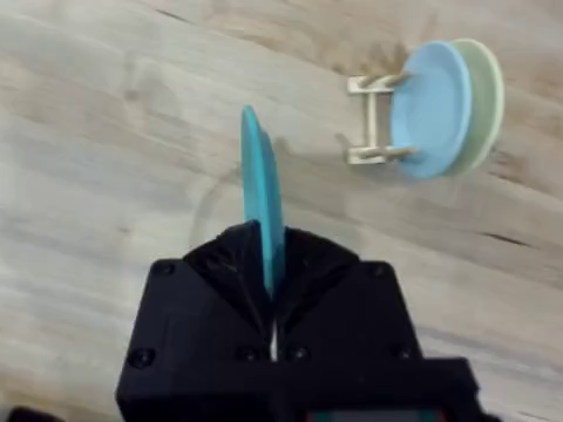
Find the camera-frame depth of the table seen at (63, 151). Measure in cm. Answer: 40.3 cm
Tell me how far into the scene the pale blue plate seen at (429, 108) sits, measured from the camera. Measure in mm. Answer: 365 mm
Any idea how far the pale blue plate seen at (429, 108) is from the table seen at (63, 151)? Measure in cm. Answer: 33.6 cm
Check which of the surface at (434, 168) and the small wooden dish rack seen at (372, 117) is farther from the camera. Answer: The small wooden dish rack seen at (372, 117)
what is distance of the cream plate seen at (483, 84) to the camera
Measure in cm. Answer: 32.6 cm
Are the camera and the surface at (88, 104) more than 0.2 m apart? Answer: Yes
